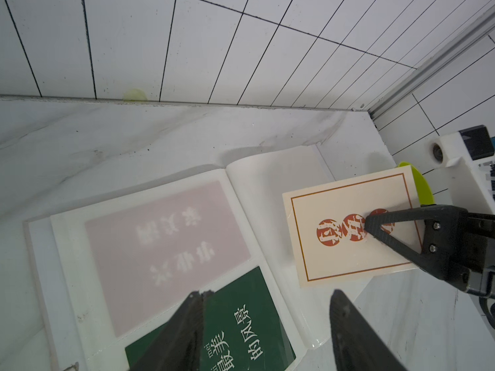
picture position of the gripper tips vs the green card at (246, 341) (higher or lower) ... Higher
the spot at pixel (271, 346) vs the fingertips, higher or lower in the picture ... Lower
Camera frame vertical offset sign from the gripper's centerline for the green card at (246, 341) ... Down
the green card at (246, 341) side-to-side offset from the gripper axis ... Left 1.4 cm
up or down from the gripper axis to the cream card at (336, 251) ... Down
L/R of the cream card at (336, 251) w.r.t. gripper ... Right
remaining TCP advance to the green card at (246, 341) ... 7.1 cm
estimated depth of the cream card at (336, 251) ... 24.2 cm
